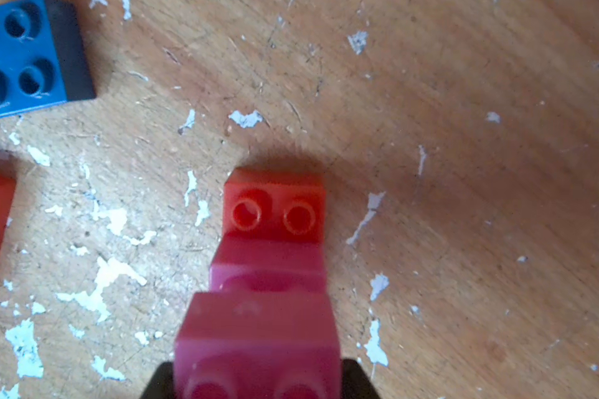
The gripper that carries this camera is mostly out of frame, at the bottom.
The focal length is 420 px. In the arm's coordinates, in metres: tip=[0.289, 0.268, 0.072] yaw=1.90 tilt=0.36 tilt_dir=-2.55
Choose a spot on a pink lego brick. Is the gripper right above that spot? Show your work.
Pink lego brick: at (256, 342)
Where the gripper would land: (261, 384)
Gap right in the image ≈ 0.000 m
Gap up in the image ≈ 0.022 m
Image right, in the arm's axes = (cos(yaw), sin(yaw)) = (cos(1.90), sin(1.90)) = (-0.323, 0.946)
Image up, in the arm's axes = (-sin(yaw), cos(yaw)) = (-0.946, -0.323)
Move = gap right * image right + gap up * image up = 0.000 * (-0.323, 0.946) + 0.022 * (-0.946, -0.323) = (-0.021, -0.007) m
New position = tip + move = (0.289, 0.268) + (-0.021, -0.007) = (0.268, 0.261) m
Distance to move = sqrt((-0.021)^2 + (-0.007)^2) = 0.022 m
Lined up (within 0.02 m)? 0.022 >= 0.02, so no
